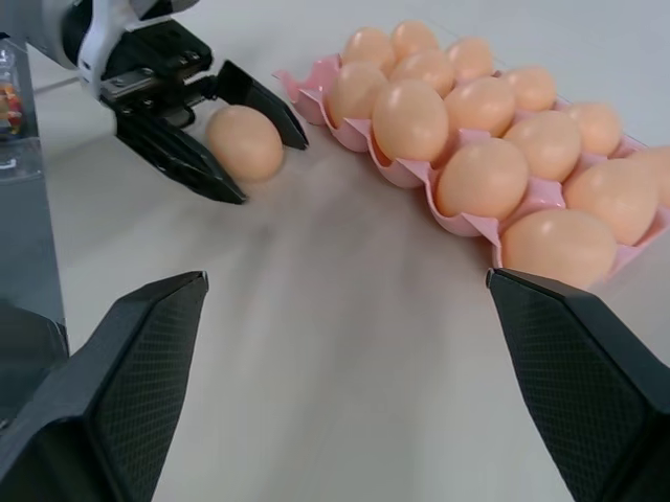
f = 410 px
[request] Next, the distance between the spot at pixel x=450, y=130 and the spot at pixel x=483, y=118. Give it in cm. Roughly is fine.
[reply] 2 centimetres
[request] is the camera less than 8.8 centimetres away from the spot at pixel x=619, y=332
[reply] Yes
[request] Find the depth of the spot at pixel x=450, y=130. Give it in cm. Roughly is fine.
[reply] 23 centimetres
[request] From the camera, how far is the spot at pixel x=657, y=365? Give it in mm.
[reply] 61 millimetres
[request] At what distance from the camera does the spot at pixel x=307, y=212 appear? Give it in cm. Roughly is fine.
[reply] 23 centimetres
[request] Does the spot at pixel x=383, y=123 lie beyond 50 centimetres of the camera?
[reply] No
